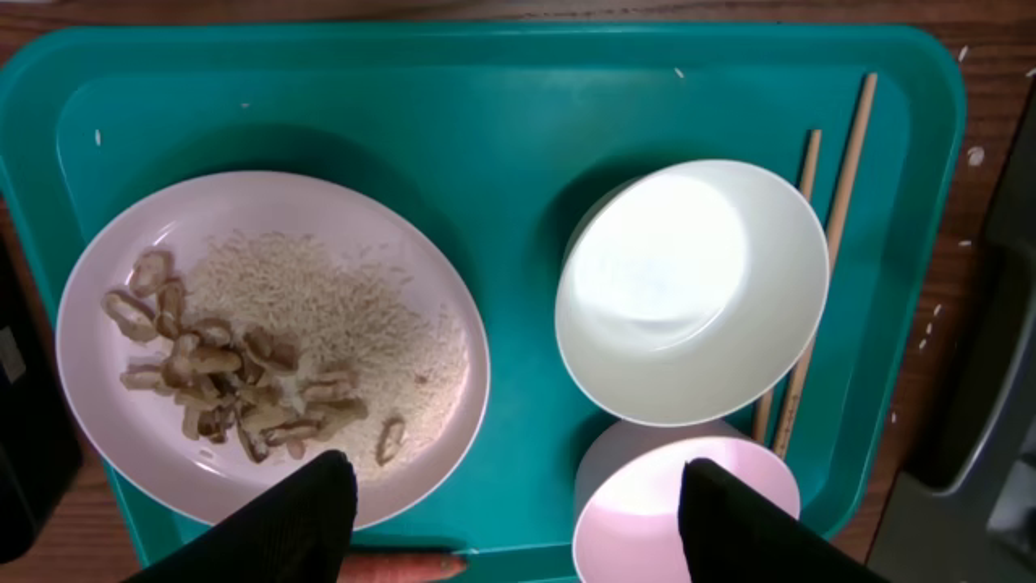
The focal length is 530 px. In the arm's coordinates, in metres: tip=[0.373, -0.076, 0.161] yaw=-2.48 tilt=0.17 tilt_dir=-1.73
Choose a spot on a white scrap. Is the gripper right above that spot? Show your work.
White scrap: at (976, 153)
Spot straight below the gripper: (476, 246)
Error right in the image ≈ 0.253 m
Error up in the image ≈ 0.044 m
Image right, in the arm's axes = (cos(yaw), sin(yaw)) = (cos(-2.48), sin(-2.48)) = (-0.789, -0.614)
Image up, in the arm's axes = (-sin(yaw), cos(yaw)) = (0.614, -0.789)
Move = error right × image right + error up × image up = 0.253 × (-0.789, -0.614) + 0.044 × (0.614, -0.789) = (-0.173, -0.190) m
Target = tip + move = (0.373, -0.076) + (-0.173, -0.190) = (0.200, -0.266) m
Length of the move = √((-0.173)² + (-0.190)²) = 0.257 m
Lined up (within 0.02 m)? 0.257 ≥ 0.02, so no
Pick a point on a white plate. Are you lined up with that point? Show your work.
White plate: at (199, 476)
Spot straight below the gripper: (476, 246)
Error right in the image ≈ -0.141 m
Error up in the image ≈ -0.114 m
Image right, in the arm's axes = (cos(yaw), sin(yaw)) = (cos(-2.48), sin(-2.48)) = (-0.789, -0.614)
Image up, in the arm's axes = (-sin(yaw), cos(yaw)) = (0.614, -0.789)
Move = error right × image right + error up × image up = -0.141 × (-0.789, -0.614) + (-0.114) × (0.614, -0.789) = (0.041, 0.177) m
Target = tip + move = (0.373, -0.076) + (0.041, 0.177) = (0.414, 0.101) m
Length of the move = √(0.041² + 0.177²) = 0.182 m
Lined up (within 0.02 m)? 0.182 ≥ 0.02, so no
